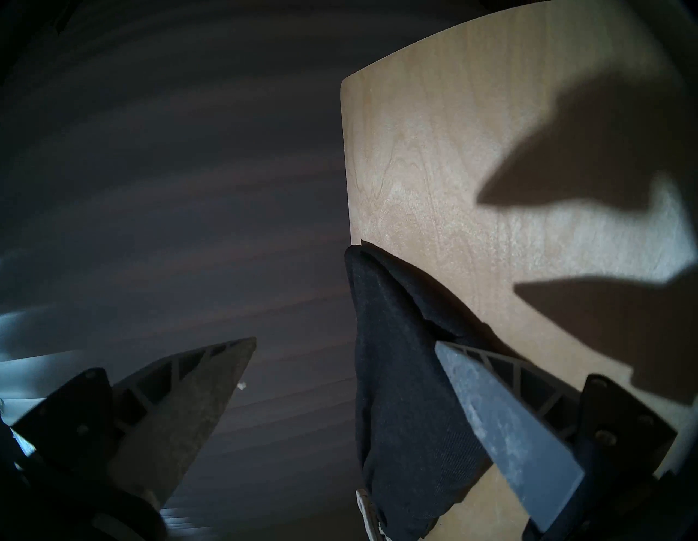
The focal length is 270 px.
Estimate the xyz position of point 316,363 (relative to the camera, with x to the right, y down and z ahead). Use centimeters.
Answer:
(-12.7, 41.7, 115.5)

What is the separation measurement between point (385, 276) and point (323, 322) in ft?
2.830

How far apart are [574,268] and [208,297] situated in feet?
3.182

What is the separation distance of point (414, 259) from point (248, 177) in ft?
2.227

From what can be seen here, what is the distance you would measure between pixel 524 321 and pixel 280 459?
1.712 metres

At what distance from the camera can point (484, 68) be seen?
0.109 meters

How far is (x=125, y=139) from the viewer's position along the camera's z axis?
0.604 m

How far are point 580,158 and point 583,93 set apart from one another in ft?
0.079

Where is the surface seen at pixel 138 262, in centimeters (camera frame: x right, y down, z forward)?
(-64.4, -2.0, 75.5)

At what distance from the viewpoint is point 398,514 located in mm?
297

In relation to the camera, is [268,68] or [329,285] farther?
[329,285]

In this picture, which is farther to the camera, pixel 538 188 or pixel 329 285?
pixel 329 285

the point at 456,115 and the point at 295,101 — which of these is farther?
the point at 295,101

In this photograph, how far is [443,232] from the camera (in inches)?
6.87

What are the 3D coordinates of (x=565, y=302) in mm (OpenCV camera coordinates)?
(94, 14, 101)

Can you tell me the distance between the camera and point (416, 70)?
0.513 ft

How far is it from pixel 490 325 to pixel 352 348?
1085mm

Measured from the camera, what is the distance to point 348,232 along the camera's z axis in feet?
3.032

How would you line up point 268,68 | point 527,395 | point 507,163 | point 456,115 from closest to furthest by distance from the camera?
point 527,395, point 507,163, point 456,115, point 268,68

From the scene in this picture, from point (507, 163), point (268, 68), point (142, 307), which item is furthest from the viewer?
point (142, 307)

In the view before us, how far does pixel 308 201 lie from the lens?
0.834m

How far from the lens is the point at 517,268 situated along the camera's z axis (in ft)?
0.406

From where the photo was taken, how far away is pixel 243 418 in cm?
117.2
